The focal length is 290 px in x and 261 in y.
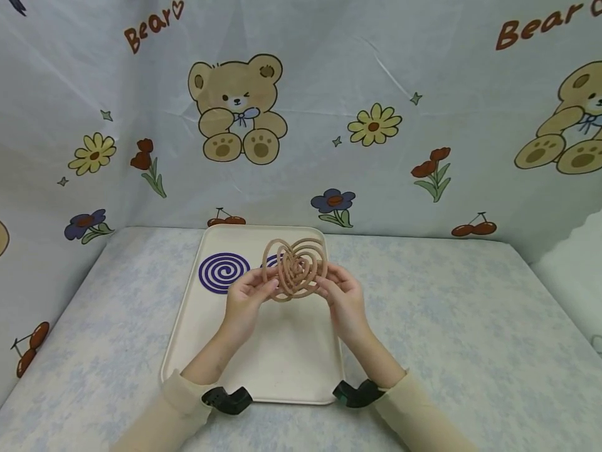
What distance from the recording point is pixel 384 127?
1.780ft

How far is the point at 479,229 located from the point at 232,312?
2.193ft

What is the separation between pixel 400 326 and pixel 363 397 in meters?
0.207

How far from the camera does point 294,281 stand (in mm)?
483

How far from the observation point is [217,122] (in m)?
0.520

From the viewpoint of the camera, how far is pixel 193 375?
39.0 centimetres

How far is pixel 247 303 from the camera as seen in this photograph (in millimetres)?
427

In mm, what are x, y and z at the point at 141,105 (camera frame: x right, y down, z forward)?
(-312, -263, 546)

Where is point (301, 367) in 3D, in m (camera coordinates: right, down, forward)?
(0.000, 0.266, 0.504)

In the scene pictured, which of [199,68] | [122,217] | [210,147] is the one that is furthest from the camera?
[122,217]

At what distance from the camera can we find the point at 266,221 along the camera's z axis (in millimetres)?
742

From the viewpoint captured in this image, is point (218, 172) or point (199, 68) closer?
point (199, 68)

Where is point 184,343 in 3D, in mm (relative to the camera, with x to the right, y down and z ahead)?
(-208, 234, 506)

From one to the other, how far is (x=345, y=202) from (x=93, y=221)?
1.839 feet

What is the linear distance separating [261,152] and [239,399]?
18.71 inches

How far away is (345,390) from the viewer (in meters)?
0.431

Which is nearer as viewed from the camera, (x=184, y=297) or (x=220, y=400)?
(x=220, y=400)

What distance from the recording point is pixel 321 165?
608 millimetres

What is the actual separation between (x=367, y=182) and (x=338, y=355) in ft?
1.257

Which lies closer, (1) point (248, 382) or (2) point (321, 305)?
(1) point (248, 382)

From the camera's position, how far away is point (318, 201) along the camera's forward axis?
0.692 metres

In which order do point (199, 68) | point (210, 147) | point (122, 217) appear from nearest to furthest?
point (199, 68), point (210, 147), point (122, 217)

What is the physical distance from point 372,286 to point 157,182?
53.6 cm
